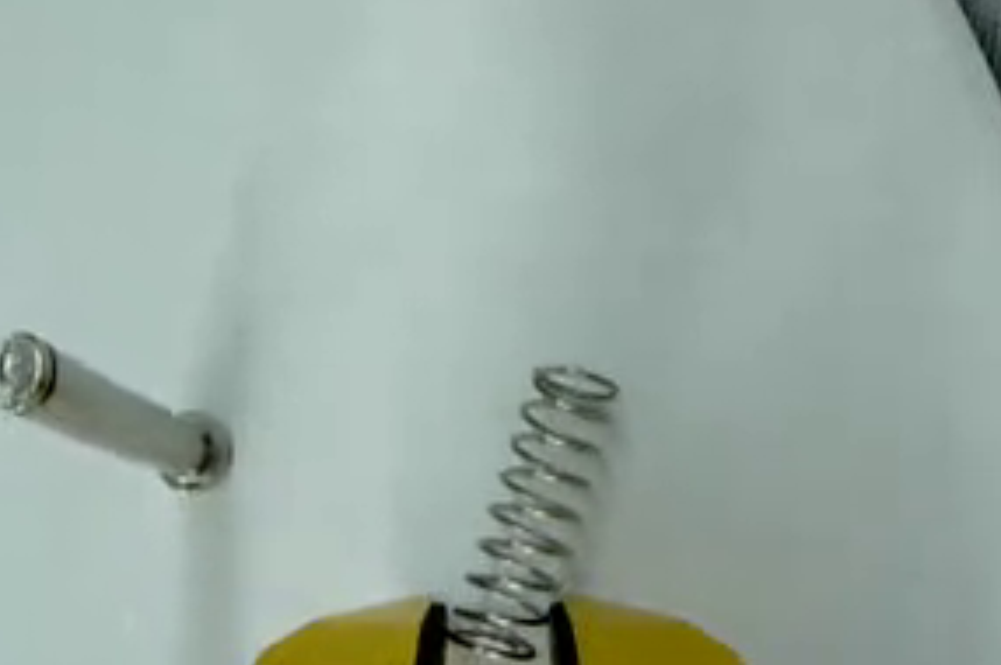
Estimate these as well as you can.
Input: Is the list [the spring at (540, 509), the metal pin at (106, 418)] already sorted by image x from smallest to largest, with x growing rightward?
Output: no
Input: Knock the spring at (540, 509) into the metal pin at (106, 418): which way does the metal pin at (106, 418) go on camera, right or left?
Output: left
